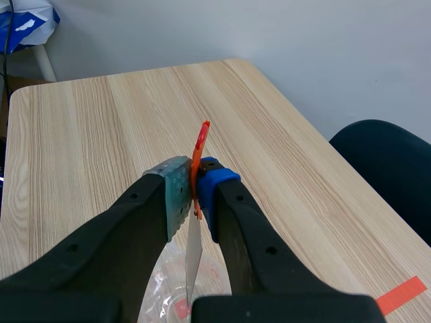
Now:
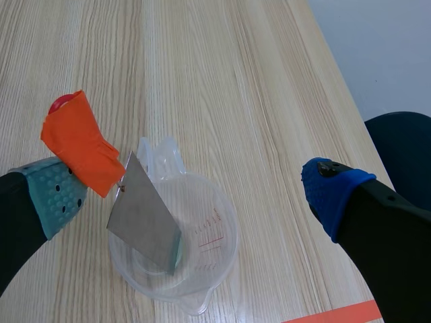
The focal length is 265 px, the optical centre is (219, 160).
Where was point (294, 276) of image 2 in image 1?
hidden
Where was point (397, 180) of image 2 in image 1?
[375, 179]
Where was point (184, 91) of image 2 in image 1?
hidden
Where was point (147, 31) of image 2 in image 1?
[130, 144]
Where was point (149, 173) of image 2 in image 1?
hidden
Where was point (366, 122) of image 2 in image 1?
[330, 141]
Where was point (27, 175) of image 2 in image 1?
on the gripper
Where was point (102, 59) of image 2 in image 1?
[105, 181]
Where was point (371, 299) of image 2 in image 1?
[380, 295]
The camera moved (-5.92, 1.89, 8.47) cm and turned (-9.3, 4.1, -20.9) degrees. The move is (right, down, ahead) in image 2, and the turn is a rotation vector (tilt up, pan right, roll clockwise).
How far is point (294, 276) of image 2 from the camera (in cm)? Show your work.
Match in image 1: hidden, so can't triangulate
Depth ~ 29.0 cm
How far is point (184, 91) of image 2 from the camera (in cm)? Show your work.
Match in image 1: hidden, so can't triangulate
Depth ~ 35.4 cm
